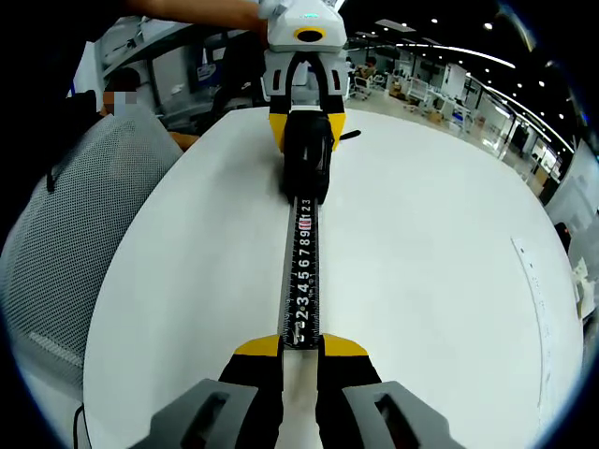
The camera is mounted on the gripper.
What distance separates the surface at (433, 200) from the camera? Around 0.225 metres.
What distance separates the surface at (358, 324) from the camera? Around 0.134 metres.
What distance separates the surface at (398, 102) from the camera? Around 3.369 metres.
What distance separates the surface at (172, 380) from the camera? Around 0.097 metres.
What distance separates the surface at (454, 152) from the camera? Around 0.356 metres.
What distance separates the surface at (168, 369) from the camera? Around 0.102 metres.
